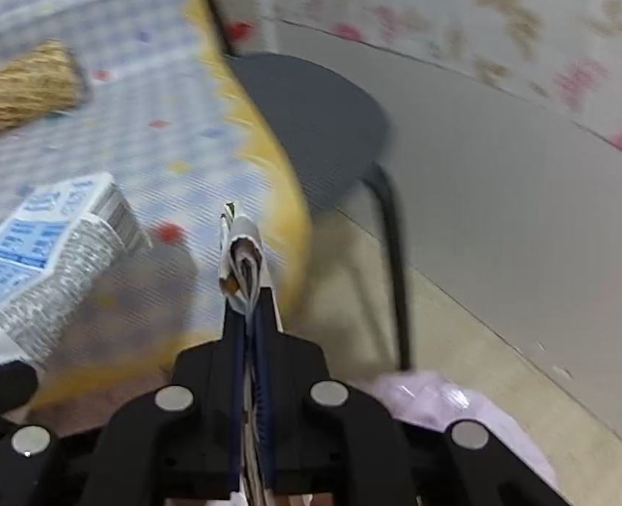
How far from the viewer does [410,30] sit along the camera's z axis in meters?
0.575

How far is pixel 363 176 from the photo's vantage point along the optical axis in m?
0.326

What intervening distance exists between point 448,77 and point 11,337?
59.3 centimetres

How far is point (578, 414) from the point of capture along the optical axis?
1.978 ft

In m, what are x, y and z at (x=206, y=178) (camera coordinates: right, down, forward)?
(-0.074, -0.053, 0.310)

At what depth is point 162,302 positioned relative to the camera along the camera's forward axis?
0.931 ft

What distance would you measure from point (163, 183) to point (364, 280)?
602 millimetres

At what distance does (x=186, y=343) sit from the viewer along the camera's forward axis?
0.309 meters

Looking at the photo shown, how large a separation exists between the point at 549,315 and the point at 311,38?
2.064 ft

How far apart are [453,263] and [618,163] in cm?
37.6

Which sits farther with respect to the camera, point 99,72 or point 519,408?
point 519,408

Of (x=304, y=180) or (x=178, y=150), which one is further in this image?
(x=178, y=150)

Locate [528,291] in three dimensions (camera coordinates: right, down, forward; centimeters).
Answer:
(33.0, 6.4, 62.4)

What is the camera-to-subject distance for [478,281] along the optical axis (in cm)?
72.0

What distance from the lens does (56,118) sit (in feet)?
1.497

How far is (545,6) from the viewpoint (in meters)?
0.388

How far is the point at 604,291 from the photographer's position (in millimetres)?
499

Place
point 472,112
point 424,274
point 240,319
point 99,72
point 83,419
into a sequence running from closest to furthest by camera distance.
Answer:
point 240,319 → point 83,419 → point 99,72 → point 472,112 → point 424,274

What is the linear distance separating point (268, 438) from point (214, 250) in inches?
8.59

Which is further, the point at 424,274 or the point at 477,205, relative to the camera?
the point at 424,274

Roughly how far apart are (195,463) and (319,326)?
738 mm

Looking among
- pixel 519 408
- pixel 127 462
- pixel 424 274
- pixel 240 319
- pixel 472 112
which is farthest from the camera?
pixel 424 274

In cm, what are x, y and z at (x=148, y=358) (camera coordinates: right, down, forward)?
(-11.2, 7.7, 29.9)
